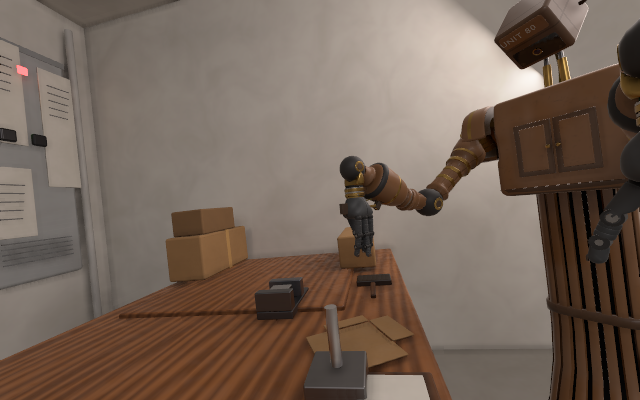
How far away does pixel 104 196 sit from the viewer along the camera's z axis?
249.5cm

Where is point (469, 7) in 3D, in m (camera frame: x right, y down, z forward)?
(1.074, -1.383, 1.891)

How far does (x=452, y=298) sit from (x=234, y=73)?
2.49 meters

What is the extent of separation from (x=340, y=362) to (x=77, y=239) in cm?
268.0

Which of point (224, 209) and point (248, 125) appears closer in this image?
point (224, 209)

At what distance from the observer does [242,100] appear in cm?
222.4

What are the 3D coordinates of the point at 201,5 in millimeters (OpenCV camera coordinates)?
(-1028, -1688, 2285)

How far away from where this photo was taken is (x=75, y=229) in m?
2.21

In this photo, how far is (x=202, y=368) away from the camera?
27.68 inches

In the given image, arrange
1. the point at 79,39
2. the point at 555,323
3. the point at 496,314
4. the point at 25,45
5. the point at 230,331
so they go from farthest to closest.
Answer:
the point at 79,39
the point at 25,45
the point at 496,314
the point at 555,323
the point at 230,331

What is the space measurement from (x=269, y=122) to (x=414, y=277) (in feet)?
5.51

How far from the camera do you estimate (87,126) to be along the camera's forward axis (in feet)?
8.03

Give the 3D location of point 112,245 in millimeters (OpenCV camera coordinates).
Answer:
(-1958, 429, 2484)

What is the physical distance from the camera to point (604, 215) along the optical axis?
0.33 m

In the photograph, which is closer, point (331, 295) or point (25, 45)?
point (331, 295)

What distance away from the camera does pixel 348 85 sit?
6.751 feet

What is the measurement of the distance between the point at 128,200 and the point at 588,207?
309.5 centimetres

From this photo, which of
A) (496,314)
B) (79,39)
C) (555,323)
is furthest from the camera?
(79,39)

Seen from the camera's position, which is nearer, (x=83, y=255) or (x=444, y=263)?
(x=444, y=263)

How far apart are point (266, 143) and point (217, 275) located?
3.610 ft

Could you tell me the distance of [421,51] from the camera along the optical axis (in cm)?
195.5

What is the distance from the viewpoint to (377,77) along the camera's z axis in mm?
2016

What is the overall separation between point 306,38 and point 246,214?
59.64 inches
